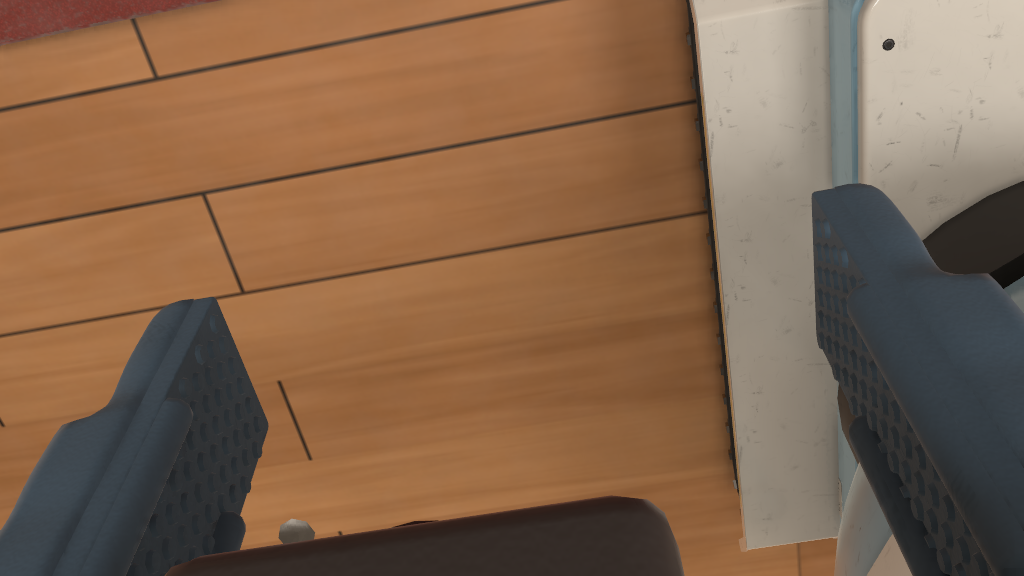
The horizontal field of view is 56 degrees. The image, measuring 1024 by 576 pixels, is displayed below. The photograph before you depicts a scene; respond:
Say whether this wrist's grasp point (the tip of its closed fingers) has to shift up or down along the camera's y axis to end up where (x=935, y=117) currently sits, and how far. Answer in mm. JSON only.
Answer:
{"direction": "up", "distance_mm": 130}

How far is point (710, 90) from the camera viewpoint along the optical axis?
762 millimetres

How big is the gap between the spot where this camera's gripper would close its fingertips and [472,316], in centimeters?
88.3

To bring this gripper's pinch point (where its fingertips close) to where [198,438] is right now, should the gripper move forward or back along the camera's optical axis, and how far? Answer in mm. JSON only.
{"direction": "back", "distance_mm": 19}

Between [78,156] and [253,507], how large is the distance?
1.577ft

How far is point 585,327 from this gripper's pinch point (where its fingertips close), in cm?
89.4

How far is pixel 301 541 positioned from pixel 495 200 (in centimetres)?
91.4

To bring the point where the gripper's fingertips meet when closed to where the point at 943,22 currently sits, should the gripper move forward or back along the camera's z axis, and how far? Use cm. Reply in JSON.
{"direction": "forward", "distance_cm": 50.8}

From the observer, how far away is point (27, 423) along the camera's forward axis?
3.644 feet

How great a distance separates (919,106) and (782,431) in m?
0.370

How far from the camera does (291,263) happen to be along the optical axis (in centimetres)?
100.2

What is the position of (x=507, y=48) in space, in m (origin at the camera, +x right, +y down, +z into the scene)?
(-0.004, -0.221, 0.885)

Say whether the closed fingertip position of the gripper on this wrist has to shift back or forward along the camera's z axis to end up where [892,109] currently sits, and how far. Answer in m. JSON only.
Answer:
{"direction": "forward", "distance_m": 0.541}

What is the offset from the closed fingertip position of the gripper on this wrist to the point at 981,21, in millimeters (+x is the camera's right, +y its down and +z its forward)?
(325, -190, 508)

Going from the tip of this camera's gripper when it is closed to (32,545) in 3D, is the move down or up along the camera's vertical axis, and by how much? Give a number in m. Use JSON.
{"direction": "down", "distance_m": 0.025}

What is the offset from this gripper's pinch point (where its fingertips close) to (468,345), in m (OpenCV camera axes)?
(-0.049, 0.059, 0.901)

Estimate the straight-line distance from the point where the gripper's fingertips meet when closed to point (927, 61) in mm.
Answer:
622

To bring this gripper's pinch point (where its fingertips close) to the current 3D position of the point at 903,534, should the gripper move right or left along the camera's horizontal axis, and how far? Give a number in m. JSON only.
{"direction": "right", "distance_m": 0.047}

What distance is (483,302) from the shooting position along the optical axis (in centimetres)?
103.0

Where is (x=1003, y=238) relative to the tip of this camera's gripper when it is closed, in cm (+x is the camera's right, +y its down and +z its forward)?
(35.4, -4.0, 53.6)
